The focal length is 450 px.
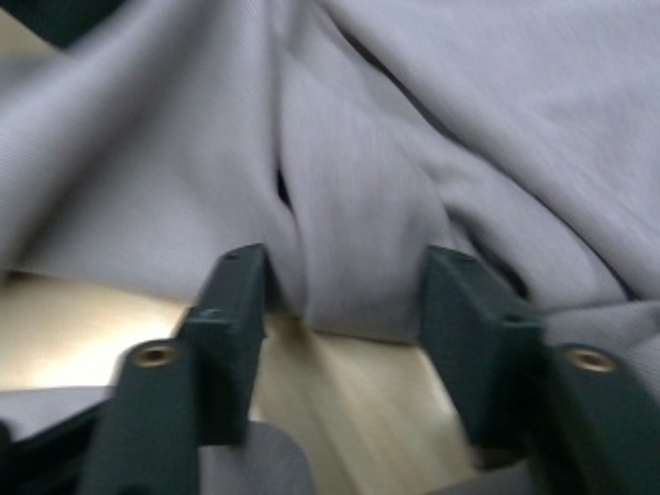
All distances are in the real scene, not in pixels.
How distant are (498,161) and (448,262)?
4.5 cm

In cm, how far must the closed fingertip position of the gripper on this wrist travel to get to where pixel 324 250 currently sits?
1.6

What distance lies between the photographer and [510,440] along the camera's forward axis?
0.073m

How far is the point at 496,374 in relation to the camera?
69 millimetres

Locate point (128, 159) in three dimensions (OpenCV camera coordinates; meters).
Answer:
(-0.055, -0.024, 0.120)

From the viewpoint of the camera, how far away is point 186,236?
113 mm

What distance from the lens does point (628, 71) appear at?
0.158 meters

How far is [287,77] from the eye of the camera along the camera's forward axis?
0.130 m

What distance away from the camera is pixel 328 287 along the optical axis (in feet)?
0.315

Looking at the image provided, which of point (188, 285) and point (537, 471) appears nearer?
point (537, 471)

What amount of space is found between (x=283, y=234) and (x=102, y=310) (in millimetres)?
46

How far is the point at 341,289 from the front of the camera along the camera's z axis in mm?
96

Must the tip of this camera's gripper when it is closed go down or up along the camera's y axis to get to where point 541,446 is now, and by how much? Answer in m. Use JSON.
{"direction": "down", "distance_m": 0.022}

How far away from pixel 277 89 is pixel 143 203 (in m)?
0.049

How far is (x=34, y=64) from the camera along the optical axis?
0.153m

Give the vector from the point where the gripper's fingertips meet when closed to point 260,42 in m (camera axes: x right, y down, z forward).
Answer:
(-0.022, -0.068, 0.020)

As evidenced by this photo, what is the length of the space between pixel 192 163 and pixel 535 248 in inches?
3.53

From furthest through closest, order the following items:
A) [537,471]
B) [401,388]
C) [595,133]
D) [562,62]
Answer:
[562,62] → [595,133] → [401,388] → [537,471]

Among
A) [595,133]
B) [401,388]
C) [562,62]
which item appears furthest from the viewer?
[562,62]

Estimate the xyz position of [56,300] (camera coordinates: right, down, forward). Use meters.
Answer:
(-0.064, 0.012, 0.101)

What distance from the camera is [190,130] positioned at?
12.7 cm

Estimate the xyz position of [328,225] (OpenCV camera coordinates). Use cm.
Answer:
(0.0, -0.5, 10.0)

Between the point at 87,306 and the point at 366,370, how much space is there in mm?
65

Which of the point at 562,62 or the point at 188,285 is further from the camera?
the point at 562,62

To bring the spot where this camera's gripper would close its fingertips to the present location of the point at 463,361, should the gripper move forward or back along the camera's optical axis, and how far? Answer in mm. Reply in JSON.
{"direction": "back", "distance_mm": 35}

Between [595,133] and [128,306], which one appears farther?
[595,133]

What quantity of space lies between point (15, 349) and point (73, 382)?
1.6cm
